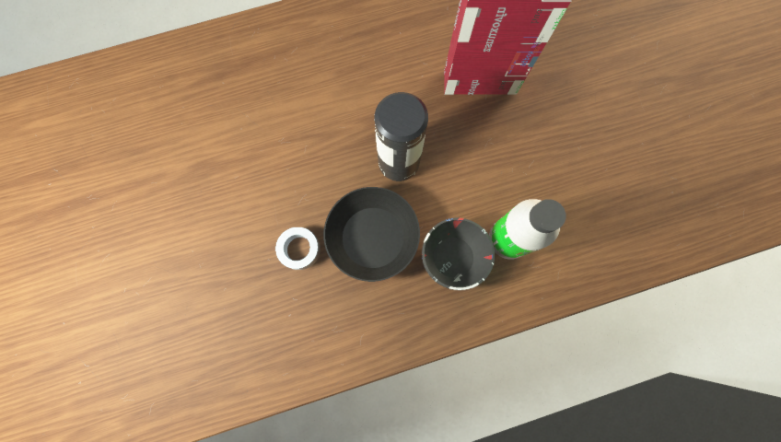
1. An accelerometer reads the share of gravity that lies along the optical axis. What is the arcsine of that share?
78 degrees
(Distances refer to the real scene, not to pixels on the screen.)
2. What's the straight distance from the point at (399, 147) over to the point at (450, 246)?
15.5 cm
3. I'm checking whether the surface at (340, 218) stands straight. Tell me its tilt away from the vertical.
33 degrees
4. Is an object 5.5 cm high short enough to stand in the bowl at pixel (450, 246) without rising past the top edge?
Nope
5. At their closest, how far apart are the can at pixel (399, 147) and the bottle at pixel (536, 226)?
11.6 cm
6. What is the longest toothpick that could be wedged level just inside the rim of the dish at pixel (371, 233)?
10.9 cm
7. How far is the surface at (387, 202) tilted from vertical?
32 degrees
